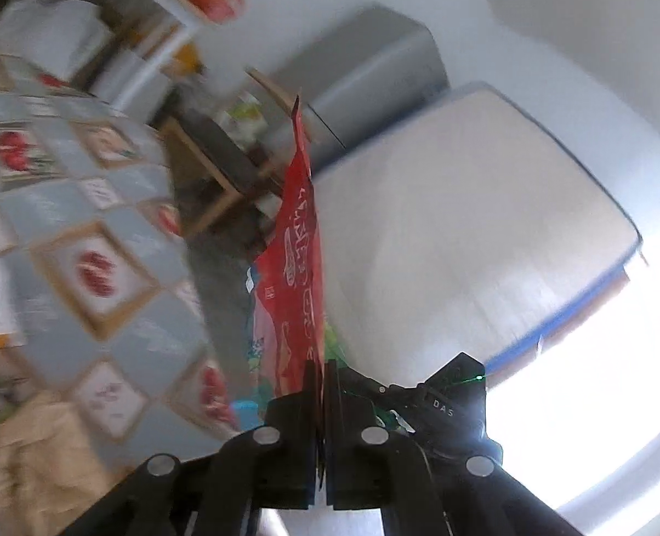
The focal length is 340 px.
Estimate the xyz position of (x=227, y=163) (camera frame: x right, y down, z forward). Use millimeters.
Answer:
(-376, -392, 1166)

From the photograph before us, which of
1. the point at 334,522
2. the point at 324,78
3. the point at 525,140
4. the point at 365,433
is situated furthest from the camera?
the point at 324,78

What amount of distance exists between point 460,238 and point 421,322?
0.473 meters

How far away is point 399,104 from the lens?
2018 mm

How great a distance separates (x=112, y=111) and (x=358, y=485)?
0.736 meters

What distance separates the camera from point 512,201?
5.131 ft

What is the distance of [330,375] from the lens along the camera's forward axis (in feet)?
0.348

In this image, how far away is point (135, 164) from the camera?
0.492 metres

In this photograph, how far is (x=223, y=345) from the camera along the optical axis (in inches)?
46.41

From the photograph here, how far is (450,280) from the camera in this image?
5.112 feet

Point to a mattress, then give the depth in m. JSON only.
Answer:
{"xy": [457, 246], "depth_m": 1.601}

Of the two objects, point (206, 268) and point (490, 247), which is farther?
point (490, 247)

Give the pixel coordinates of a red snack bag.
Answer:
(298, 274)

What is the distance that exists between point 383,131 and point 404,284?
1.068 metres

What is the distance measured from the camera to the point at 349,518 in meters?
1.052

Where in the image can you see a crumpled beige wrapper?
(24, 460)

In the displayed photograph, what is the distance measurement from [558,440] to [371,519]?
1.735 m

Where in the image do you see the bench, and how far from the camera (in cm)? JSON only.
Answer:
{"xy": [46, 246], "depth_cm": 25.7}

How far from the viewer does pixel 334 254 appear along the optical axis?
1.839 meters

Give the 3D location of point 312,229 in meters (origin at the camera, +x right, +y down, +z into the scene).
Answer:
(-0.006, -0.014, 0.121)

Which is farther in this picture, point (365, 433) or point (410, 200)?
point (410, 200)
